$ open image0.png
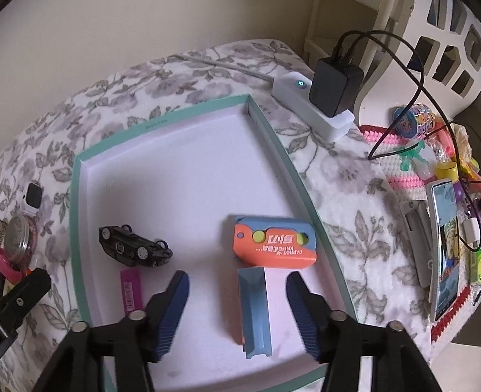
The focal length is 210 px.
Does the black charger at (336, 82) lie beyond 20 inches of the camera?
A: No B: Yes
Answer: A
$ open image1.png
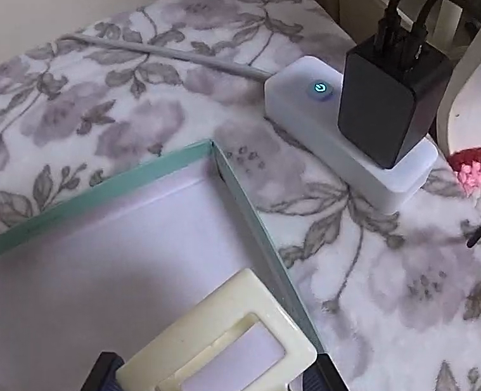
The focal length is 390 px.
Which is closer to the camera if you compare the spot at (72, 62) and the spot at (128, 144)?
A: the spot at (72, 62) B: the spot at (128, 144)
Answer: B
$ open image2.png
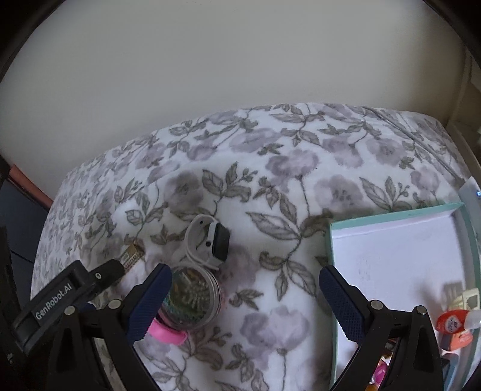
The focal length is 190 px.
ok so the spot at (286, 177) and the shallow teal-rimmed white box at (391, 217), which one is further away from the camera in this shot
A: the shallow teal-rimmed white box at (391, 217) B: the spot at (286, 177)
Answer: B
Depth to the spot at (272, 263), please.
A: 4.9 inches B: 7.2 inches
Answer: B
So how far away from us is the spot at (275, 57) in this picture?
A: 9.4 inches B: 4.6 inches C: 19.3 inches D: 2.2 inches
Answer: A
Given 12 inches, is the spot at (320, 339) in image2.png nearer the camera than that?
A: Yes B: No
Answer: A
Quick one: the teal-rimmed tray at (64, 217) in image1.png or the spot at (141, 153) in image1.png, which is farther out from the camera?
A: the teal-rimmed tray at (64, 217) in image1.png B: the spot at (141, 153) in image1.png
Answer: B
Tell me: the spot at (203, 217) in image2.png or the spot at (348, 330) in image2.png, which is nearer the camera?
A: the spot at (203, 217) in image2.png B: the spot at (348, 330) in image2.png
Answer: B
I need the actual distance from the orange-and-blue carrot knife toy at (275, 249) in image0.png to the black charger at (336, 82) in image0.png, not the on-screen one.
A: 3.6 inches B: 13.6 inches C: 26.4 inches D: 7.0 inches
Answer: D
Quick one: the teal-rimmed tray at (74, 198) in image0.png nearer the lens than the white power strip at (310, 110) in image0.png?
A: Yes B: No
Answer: A
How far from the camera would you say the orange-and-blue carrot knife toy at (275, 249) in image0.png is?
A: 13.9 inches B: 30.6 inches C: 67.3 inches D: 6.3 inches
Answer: D
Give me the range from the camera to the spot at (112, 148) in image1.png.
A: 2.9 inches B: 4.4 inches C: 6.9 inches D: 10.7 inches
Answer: D
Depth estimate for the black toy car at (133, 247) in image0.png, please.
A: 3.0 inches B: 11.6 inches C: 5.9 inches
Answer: C
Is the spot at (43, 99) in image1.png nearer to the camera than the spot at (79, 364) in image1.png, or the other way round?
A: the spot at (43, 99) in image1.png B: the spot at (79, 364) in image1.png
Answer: B
